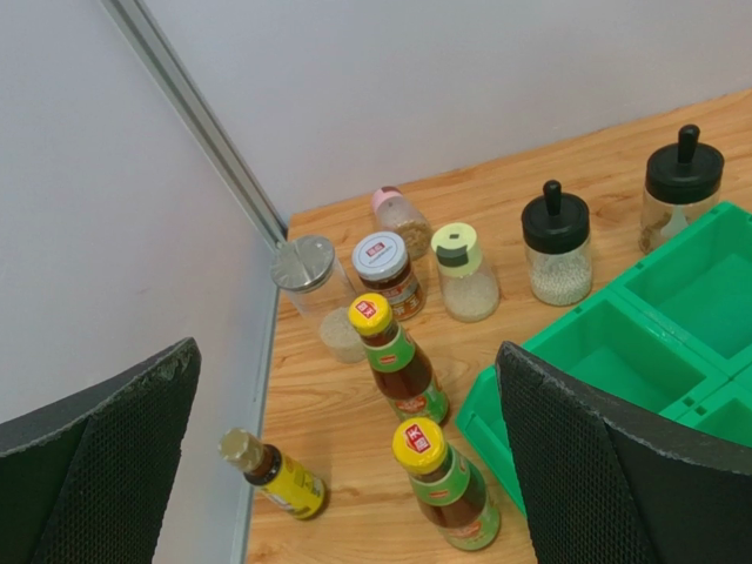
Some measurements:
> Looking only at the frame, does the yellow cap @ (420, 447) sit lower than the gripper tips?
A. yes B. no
A
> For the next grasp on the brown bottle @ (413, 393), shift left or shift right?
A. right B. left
A
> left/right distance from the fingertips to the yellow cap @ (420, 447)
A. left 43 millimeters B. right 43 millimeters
B
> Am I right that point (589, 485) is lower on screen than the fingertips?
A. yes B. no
A
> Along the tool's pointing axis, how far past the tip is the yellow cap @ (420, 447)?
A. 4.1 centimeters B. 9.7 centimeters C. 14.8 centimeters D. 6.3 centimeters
A
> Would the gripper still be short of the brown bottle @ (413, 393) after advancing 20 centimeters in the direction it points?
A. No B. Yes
A
